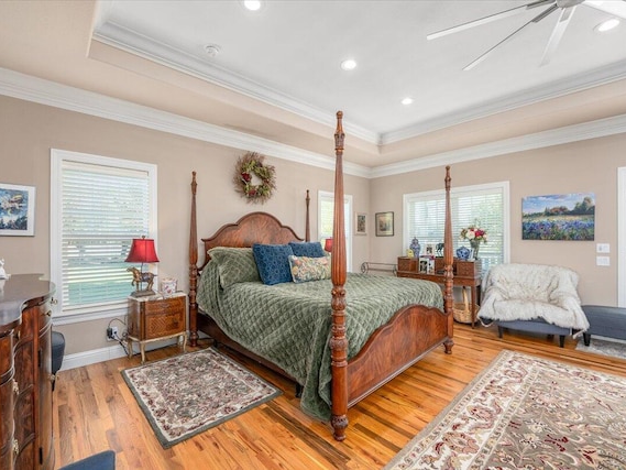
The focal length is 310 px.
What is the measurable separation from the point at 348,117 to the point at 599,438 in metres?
4.12

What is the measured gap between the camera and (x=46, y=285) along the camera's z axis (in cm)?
176

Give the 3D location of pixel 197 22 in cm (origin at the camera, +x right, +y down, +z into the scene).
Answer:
(-93, -171, 252)

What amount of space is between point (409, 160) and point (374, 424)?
4.57 m

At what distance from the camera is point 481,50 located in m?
2.91

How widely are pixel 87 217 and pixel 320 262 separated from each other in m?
2.59

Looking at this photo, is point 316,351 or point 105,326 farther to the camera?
point 105,326

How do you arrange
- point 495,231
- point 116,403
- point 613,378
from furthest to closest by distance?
point 495,231 > point 613,378 > point 116,403

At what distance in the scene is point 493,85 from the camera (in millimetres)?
3578

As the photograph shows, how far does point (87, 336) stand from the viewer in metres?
3.23

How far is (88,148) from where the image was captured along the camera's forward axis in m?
3.20

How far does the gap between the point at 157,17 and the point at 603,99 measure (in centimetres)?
437

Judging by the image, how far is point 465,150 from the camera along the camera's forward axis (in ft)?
16.6

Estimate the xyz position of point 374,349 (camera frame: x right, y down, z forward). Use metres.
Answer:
(0.48, 0.88, 2.43)

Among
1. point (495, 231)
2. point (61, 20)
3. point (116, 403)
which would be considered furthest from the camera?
point (495, 231)

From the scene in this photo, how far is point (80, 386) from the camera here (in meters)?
2.75

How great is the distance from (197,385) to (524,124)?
477 centimetres

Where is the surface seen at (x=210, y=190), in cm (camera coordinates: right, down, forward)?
(-134, -58, 412)

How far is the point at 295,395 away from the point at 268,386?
0.27m

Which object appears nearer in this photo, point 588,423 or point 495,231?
point 588,423

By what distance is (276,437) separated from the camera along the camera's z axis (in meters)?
2.12

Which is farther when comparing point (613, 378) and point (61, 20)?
point (613, 378)

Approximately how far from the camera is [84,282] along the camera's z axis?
3.24 meters
